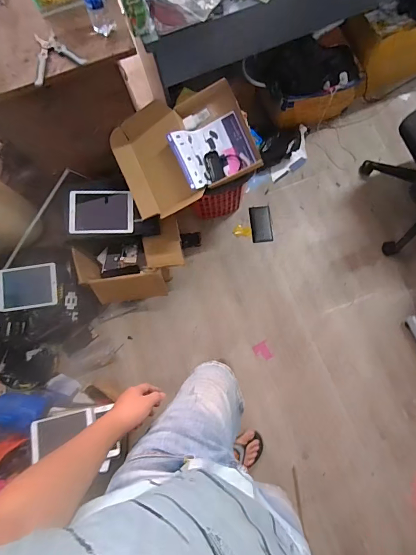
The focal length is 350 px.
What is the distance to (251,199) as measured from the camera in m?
1.561

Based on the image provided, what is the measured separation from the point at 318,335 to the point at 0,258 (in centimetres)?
133.6

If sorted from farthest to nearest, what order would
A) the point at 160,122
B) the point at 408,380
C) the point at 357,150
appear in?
1. the point at 357,150
2. the point at 408,380
3. the point at 160,122

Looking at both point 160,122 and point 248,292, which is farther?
point 248,292

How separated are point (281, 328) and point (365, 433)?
492mm

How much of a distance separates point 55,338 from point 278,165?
1220 mm

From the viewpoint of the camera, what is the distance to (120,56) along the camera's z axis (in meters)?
0.918

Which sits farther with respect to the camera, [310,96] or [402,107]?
[402,107]

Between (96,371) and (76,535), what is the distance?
1267 mm

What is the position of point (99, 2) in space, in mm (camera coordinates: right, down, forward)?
(-263, -669, 828)

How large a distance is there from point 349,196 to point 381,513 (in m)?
1.243

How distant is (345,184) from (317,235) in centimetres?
28.4

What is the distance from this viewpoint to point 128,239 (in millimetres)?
1446

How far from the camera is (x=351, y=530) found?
128.2 cm

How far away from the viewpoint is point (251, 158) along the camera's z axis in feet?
3.872

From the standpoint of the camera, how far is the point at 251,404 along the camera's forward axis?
1426 millimetres

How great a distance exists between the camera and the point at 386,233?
4.896 ft

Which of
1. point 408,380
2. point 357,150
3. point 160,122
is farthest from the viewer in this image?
point 357,150

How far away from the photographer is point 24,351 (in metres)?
1.427

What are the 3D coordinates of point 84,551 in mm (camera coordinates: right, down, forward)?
(-77, 172, 230)

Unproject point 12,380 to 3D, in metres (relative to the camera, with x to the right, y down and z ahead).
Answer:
(-0.789, 0.413, 1.452)

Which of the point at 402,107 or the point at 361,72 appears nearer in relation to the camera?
the point at 361,72

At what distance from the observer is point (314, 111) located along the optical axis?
1.477m
